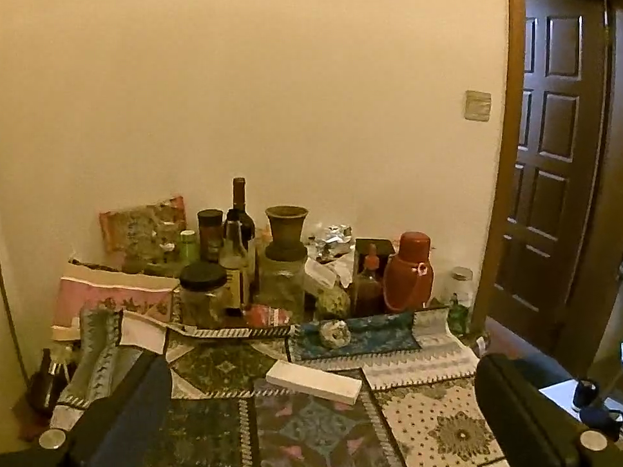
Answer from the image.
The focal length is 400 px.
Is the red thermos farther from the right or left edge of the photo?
Left

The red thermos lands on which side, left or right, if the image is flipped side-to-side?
Left

